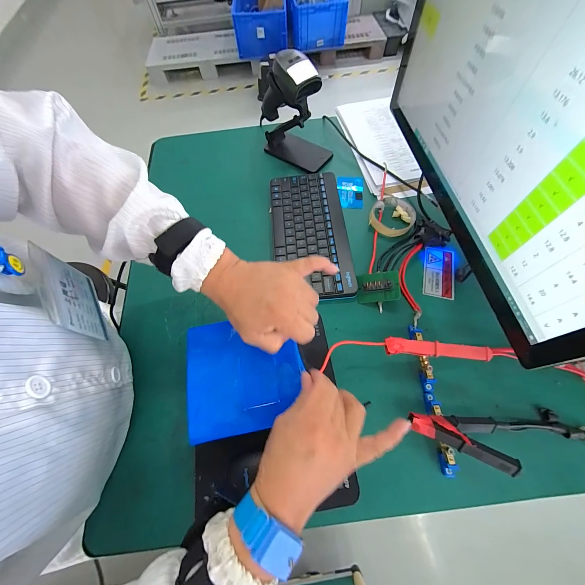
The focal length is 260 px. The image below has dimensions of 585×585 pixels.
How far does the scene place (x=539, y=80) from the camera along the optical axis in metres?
0.241

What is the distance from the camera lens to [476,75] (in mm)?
309

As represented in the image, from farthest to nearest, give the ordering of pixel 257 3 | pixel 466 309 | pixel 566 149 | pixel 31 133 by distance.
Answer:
pixel 257 3, pixel 466 309, pixel 566 149, pixel 31 133

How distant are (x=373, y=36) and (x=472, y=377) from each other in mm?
2767

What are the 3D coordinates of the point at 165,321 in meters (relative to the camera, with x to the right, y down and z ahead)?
(-0.215, 0.049, 0.433)

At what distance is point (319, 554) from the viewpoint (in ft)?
2.913

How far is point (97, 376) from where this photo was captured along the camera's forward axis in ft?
0.921

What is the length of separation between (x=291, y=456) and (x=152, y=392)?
10.89 inches

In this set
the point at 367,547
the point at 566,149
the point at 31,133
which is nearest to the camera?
the point at 31,133

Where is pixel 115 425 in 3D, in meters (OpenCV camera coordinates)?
(-0.207, 0.156, 0.299)

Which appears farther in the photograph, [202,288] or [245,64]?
[245,64]

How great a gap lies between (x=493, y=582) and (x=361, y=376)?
1052 millimetres

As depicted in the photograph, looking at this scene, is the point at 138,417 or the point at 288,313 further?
the point at 138,417

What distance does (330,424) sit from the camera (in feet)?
0.731

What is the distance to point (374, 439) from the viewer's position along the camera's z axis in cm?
24.5

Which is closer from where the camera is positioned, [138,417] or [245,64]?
[138,417]

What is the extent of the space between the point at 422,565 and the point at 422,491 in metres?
0.930

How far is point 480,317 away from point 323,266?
29.7 centimetres

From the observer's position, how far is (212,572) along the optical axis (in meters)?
0.188

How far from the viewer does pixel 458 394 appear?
0.365 m

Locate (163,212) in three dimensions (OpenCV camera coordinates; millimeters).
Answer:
(-130, -80, 258)

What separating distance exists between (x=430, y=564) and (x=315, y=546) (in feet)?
1.290

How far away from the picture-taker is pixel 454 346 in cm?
32.5
